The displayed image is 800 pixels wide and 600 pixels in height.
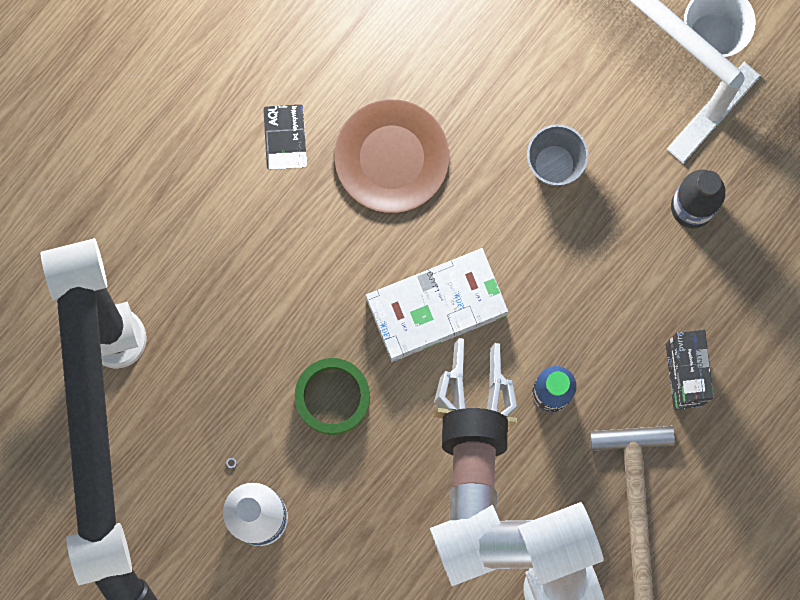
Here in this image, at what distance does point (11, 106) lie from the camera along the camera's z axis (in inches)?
166.15

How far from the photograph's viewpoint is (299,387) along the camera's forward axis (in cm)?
413.2

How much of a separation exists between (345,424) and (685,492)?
0.465 meters

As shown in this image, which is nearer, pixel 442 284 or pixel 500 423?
pixel 500 423

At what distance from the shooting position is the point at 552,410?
13.563ft

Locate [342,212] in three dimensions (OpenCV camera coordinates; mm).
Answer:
(-78, -118, 4205)

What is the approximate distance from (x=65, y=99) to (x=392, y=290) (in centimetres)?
52.1

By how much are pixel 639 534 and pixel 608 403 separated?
18.2 centimetres

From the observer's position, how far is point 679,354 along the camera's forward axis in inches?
158.11

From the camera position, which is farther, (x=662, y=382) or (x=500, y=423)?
(x=662, y=382)

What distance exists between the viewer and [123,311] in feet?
13.275

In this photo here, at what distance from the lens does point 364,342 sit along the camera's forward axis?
164.82 inches

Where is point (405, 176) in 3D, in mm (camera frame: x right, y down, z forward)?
(7, -167, 4205)

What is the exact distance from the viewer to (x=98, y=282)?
3730 mm

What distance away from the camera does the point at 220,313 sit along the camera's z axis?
4191 millimetres

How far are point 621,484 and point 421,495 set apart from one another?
0.268m

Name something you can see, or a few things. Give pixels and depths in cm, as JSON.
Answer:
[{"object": "box", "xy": [437, 305], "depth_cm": 413.1}]
